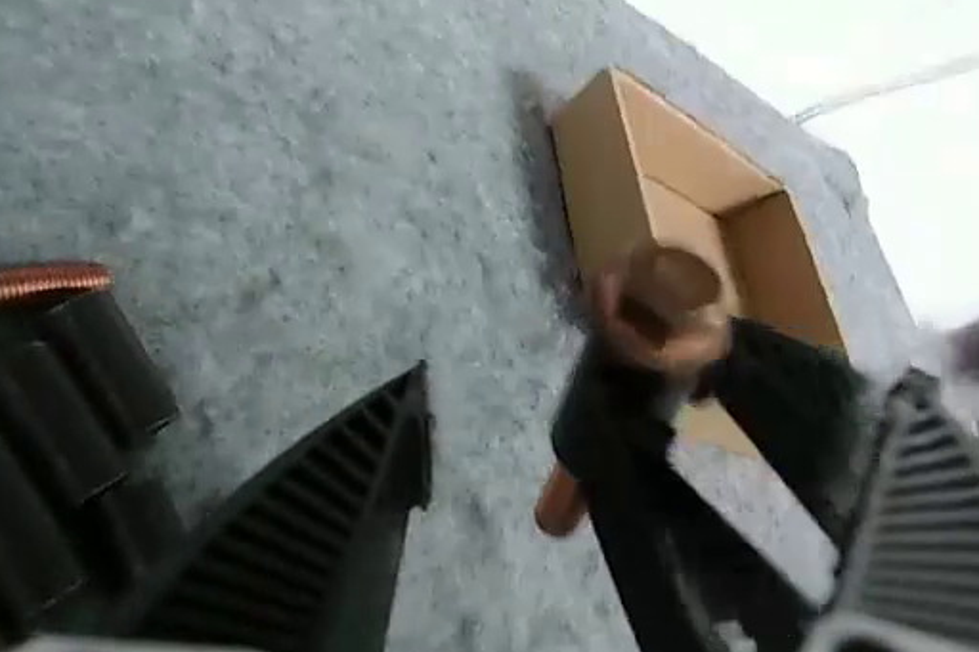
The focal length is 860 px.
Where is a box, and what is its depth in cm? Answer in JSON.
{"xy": [725, 205], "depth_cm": 48.5}
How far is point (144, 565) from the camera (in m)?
0.174
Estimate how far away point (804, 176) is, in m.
0.650
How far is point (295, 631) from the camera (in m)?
0.084
